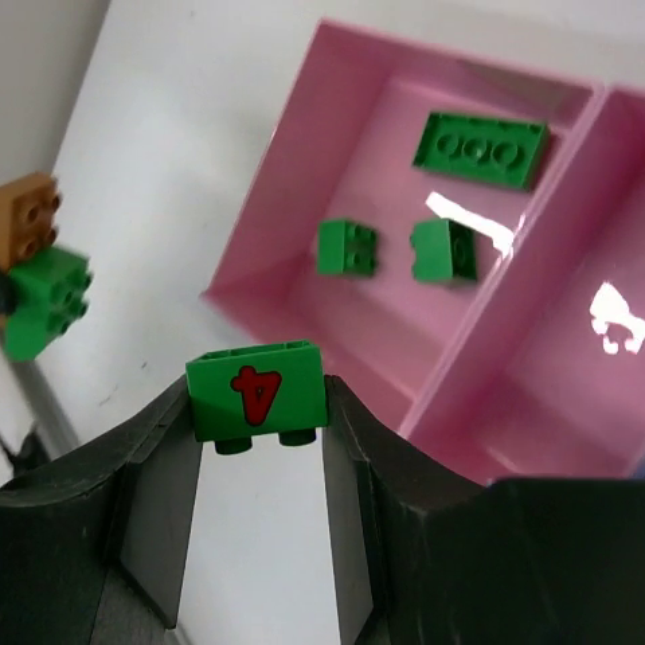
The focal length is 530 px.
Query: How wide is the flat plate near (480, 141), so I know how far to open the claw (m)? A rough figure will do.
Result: 0.03 meters
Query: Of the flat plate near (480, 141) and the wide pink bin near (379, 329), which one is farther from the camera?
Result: the wide pink bin
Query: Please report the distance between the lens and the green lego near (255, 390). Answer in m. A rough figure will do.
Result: 0.12 meters
